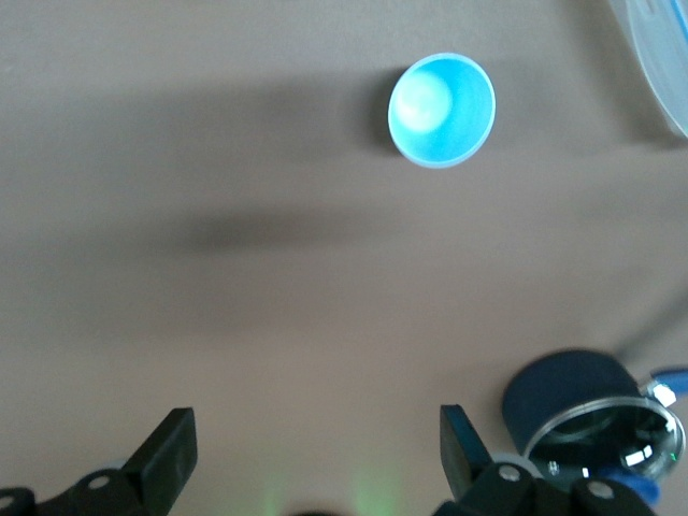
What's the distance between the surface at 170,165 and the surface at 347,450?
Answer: It's about 417 millimeters.
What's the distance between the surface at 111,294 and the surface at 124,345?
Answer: It's about 69 millimeters.
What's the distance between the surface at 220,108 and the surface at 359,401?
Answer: It's about 367 millimeters.
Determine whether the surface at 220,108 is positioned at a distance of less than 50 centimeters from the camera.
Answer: Yes
